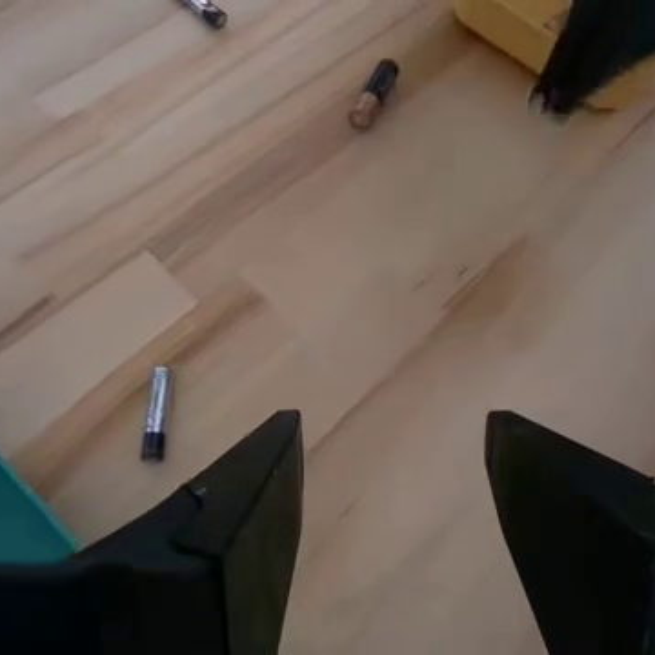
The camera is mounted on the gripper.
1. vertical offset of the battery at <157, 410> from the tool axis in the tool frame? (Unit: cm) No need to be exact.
Down by 7 centimetres
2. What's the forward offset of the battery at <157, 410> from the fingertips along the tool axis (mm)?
Roughly 145 millimetres
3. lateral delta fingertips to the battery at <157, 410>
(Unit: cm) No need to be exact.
Left by 9 centimetres
